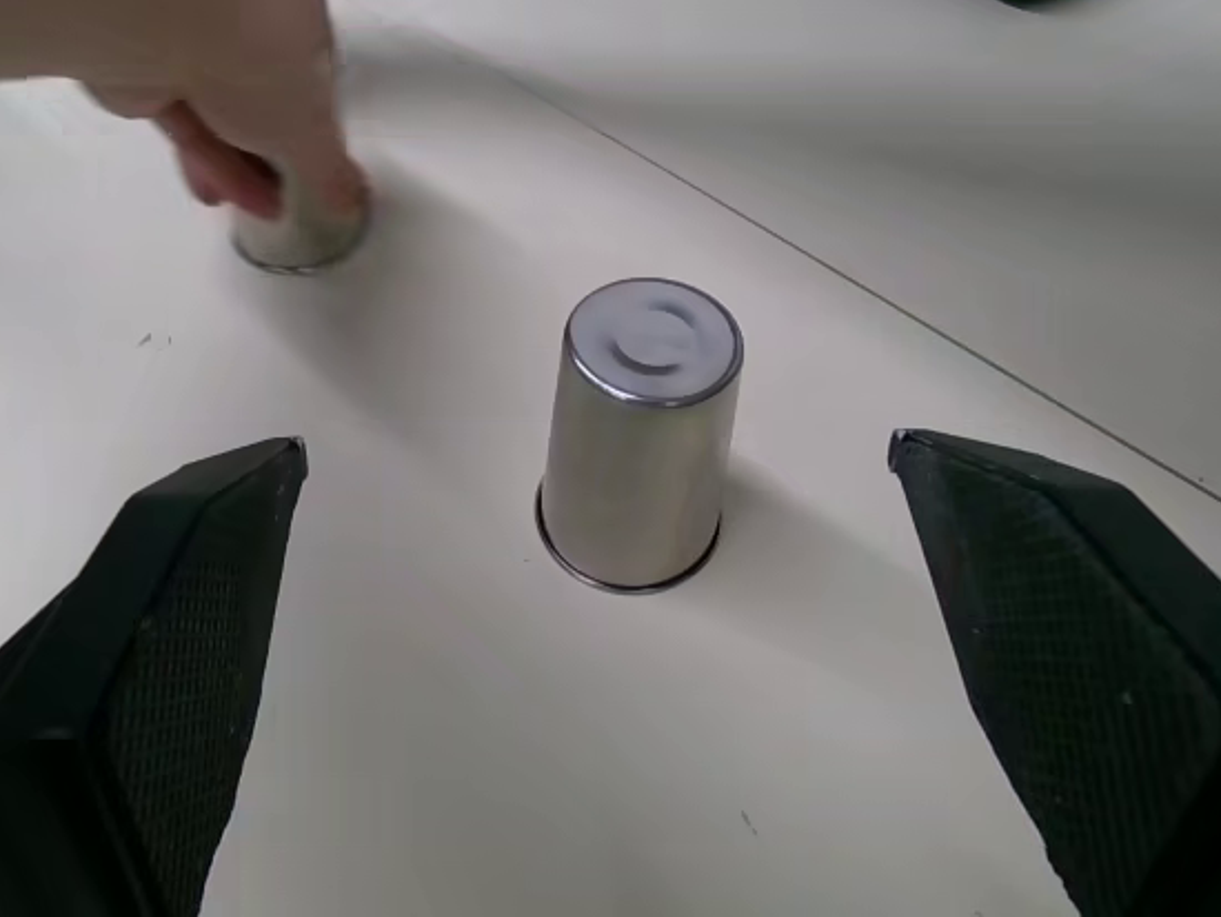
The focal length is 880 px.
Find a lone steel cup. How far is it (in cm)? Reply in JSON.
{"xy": [640, 434], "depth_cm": 21.0}
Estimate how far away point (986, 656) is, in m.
0.082
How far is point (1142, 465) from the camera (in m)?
0.273
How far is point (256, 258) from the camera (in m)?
0.340
